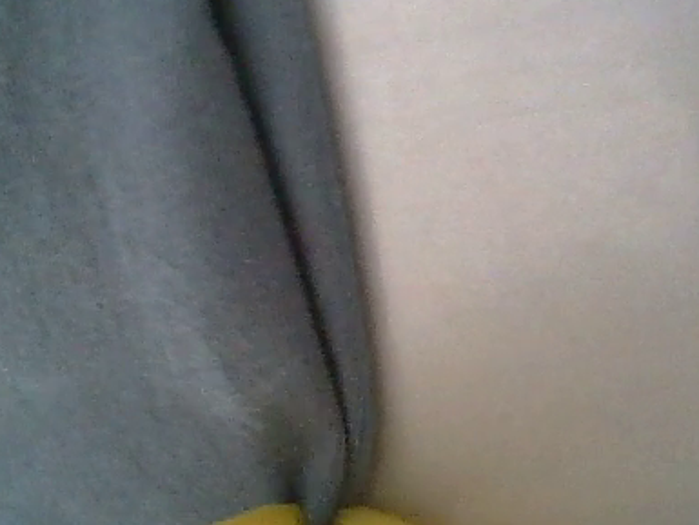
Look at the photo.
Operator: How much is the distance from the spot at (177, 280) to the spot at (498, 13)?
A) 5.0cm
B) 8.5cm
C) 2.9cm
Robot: A
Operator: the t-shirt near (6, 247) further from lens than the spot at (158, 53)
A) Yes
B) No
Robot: A
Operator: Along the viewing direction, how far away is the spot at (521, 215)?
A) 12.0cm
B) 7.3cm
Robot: B
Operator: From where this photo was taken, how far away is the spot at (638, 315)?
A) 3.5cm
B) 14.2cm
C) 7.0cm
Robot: C
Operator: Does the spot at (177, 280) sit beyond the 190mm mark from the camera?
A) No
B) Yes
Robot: A
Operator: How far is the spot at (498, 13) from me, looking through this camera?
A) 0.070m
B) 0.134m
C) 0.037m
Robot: A
